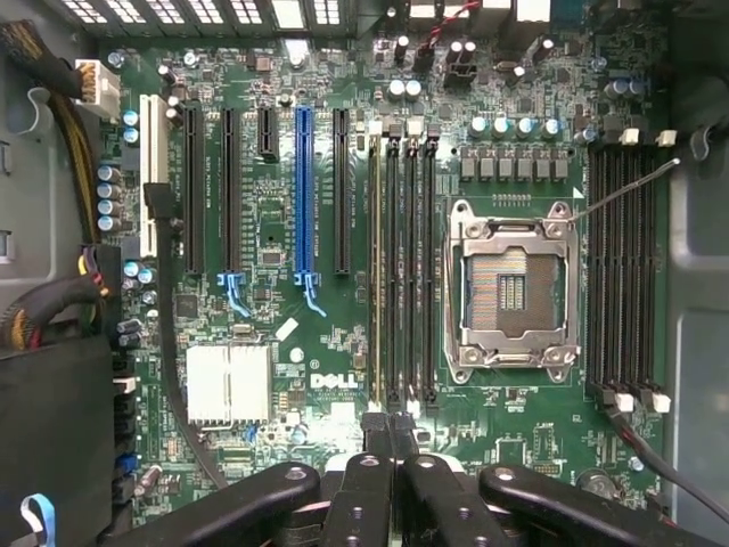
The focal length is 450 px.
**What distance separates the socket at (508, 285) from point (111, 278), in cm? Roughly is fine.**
roughly 22 cm

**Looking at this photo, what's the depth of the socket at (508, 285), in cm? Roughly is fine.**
25 cm.

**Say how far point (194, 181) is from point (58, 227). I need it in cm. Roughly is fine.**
roughly 7 cm

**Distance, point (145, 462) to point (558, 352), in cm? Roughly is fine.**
It's about 24 cm.

